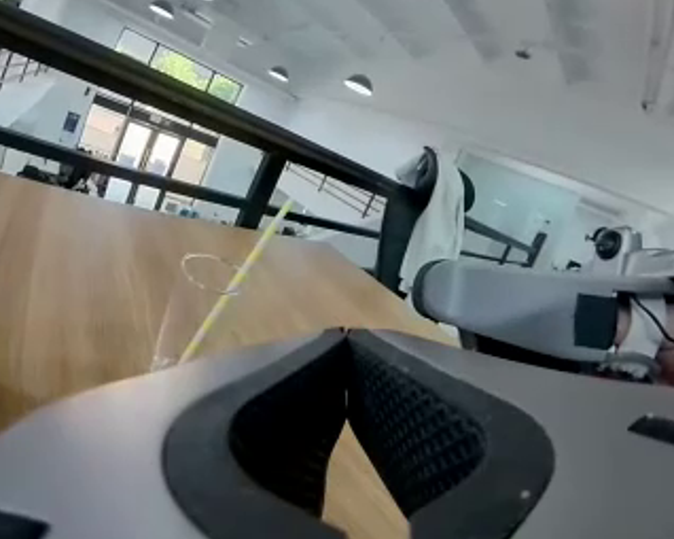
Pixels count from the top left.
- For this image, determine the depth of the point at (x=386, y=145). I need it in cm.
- The camera sees the point at (x=386, y=145) at a depth of 577.9 cm.
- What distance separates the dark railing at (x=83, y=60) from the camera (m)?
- Along the camera's viewing axis, the dark railing at (x=83, y=60) is 0.432 m out.
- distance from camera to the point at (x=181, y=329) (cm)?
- The distance between the lens and the point at (x=181, y=329) is 27.3 cm.
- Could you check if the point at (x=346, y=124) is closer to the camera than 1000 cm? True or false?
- True
